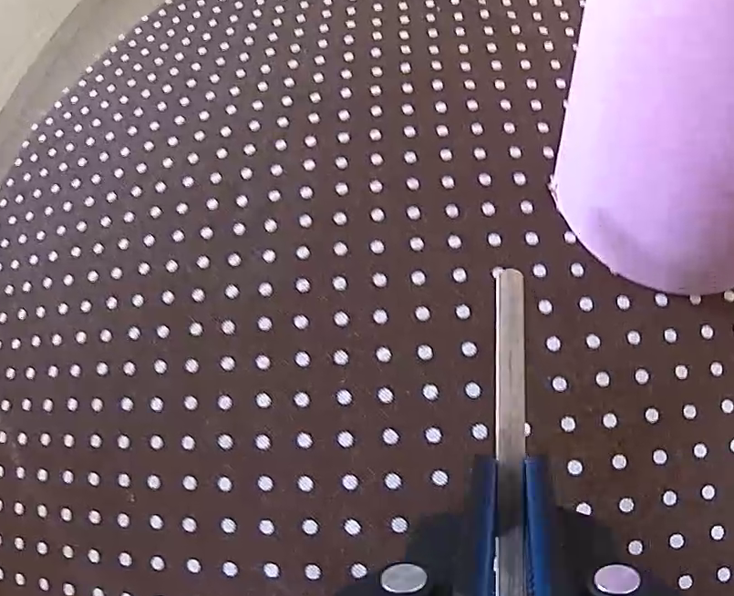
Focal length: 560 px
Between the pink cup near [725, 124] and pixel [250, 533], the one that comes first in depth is the pink cup near [725, 124].
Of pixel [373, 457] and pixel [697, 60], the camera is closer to pixel [697, 60].
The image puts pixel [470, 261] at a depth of 173 millimetres.
